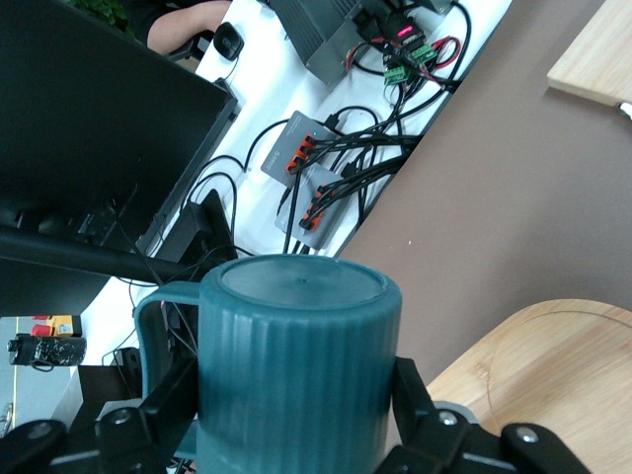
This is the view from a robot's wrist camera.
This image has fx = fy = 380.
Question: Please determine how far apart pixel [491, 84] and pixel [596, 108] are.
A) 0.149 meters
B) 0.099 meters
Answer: B

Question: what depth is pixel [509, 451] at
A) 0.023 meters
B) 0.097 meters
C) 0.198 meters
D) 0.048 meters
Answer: B

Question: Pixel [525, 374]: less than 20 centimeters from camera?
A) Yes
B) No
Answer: B

